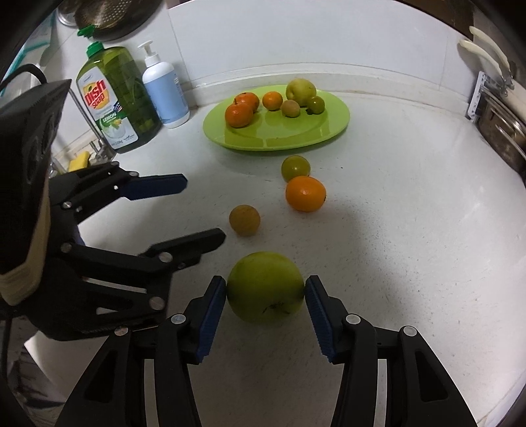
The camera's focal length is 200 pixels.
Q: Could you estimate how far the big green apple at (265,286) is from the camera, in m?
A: 0.101 m
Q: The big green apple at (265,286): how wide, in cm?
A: 4.4 cm
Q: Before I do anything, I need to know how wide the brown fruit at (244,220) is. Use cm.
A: 2.7 cm
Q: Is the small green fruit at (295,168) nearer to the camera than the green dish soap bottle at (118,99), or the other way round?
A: the small green fruit
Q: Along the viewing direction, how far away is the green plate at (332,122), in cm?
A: 24.2 cm
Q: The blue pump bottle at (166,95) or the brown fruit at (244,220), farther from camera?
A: the blue pump bottle
